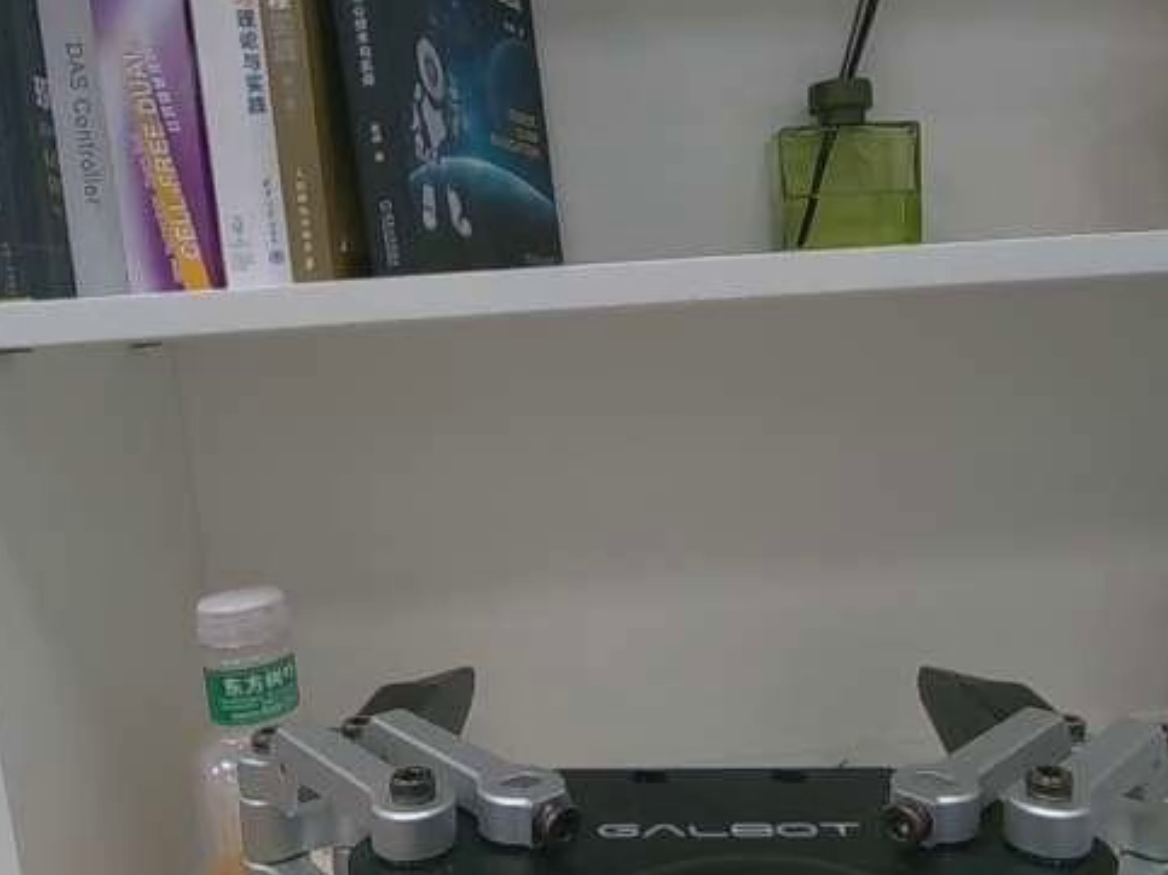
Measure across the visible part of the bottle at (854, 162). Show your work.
True size ~ 9.0 cm
Edge pixels: (776, 165), (918, 160)
Size in pixels = sqrt((918 - 776)**2 + (165 - 160)**2) = 142 px
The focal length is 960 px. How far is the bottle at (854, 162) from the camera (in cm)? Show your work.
Depth = focal length * true size / size in pixels = 960 * 9.0 / 142 = 60.8 cm
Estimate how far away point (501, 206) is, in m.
0.535
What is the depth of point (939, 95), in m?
0.635
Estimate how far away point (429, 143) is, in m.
0.463
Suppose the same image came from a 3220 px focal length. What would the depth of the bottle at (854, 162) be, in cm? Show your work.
Depth = focal length * true size / size in pixels = 3220 * 9.0 / 142 = 204.1 cm
